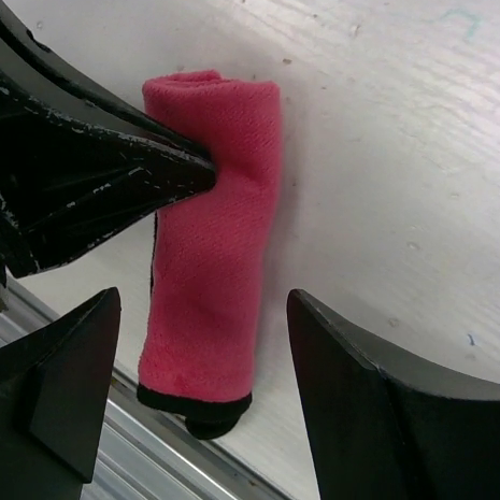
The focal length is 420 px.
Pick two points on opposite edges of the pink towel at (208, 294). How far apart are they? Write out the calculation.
Real span ≈ 17.9 cm
Edges: (206, 438), (213, 71)
Apparent span = √((213 - 206)² + (438 - 71)²) = 367 px
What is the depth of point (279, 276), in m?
0.204
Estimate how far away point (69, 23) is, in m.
0.216
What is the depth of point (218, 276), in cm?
17.7
